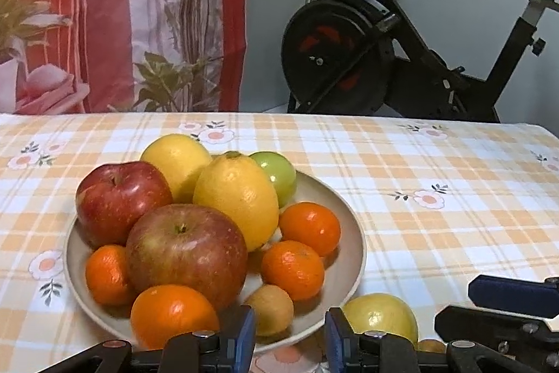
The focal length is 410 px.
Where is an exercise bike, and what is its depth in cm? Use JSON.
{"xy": [342, 66], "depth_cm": 133.1}
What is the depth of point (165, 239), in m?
0.19
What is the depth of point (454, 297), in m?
0.26
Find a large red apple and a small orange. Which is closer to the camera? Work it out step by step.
Large red apple: pixel (180, 243), depth ~ 19.3 cm
Small orange: pixel (291, 265), depth ~ 23.0 cm
Compare the depths: 19.3 < 23.0
Closer to the camera: large red apple
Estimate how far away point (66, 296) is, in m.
0.23
